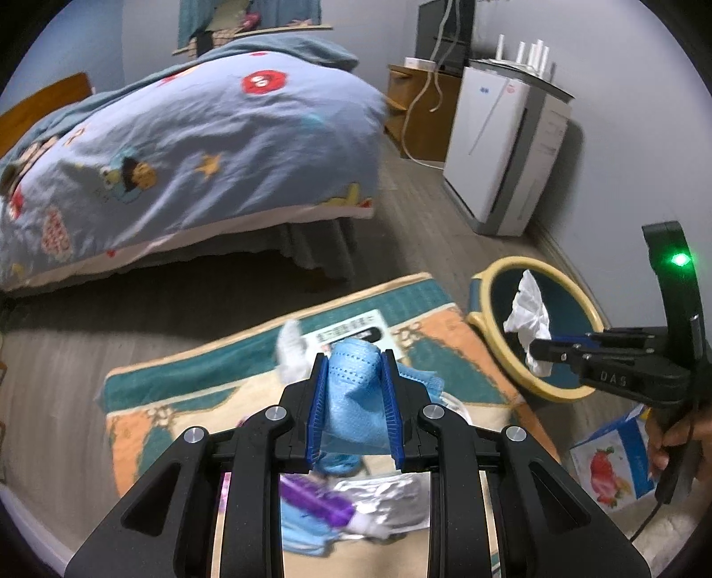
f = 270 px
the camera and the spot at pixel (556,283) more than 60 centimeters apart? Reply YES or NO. NO
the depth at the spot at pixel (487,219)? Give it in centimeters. About 84.8 centimeters.
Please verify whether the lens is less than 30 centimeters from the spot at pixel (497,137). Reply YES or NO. NO
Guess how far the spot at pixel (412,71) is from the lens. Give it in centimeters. Around 93.9 centimeters.
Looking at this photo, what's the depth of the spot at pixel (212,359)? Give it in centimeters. 29.2 centimeters or so.
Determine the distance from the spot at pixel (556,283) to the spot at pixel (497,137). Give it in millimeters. That's roughly 539 millimeters.
